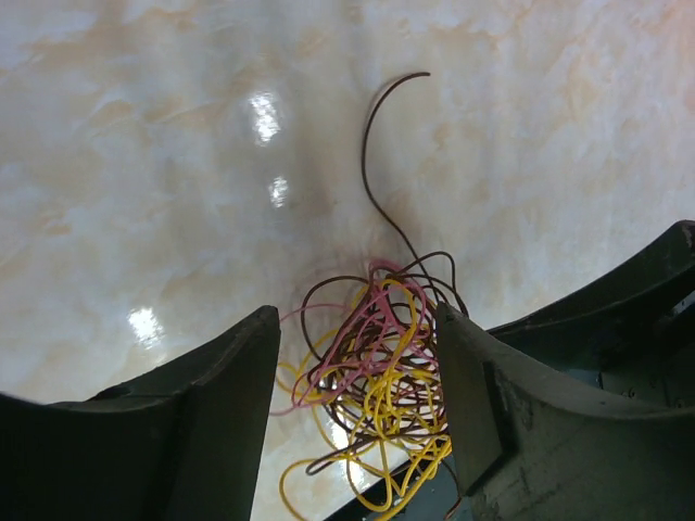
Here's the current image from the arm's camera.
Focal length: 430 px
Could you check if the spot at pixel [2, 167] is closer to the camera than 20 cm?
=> Yes.
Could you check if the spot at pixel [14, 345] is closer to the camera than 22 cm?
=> Yes.
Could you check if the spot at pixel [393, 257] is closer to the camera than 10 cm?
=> No.
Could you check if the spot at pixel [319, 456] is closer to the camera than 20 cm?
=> No.
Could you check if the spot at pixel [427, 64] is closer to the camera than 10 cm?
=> No.
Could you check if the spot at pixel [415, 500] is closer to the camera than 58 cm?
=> Yes.
